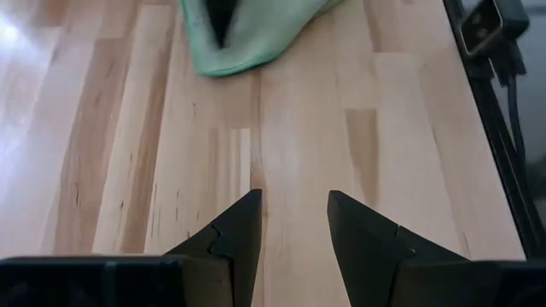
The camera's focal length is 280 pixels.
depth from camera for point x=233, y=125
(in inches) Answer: Point x=233, y=125 has a depth from the camera of 10.7 in.
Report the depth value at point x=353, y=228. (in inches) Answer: The range from the camera to point x=353, y=228 is 3.1 in.
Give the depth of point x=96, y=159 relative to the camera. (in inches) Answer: Measured from the camera, point x=96, y=159 is 10.2 in away.
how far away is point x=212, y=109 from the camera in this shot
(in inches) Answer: From the viewpoint of this photo, point x=212, y=109 is 11.0 in away.
